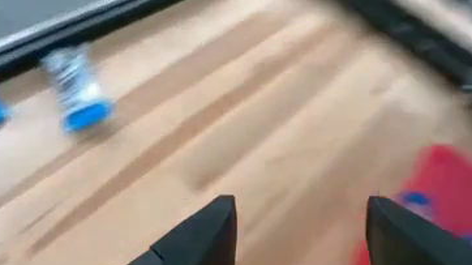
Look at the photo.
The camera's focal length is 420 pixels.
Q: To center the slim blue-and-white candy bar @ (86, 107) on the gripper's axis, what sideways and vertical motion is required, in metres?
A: Move the gripper 0.154 metres to the left and 0.031 metres down.
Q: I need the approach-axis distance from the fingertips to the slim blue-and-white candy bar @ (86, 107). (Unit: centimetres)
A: 22.7 centimetres along the approach axis.
